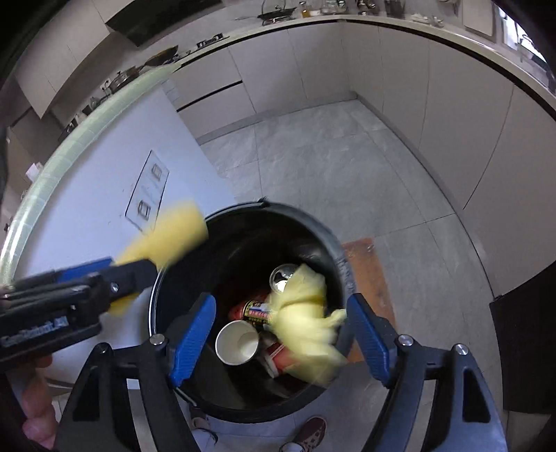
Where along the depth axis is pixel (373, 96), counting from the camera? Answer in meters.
1.18

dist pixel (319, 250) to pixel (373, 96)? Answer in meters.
1.54

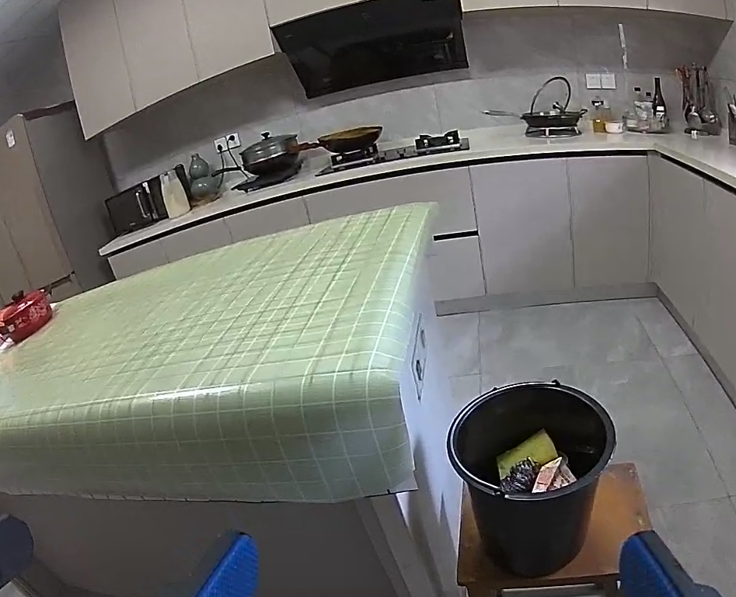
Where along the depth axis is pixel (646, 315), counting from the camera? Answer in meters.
2.03

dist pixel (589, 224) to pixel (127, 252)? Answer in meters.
2.53

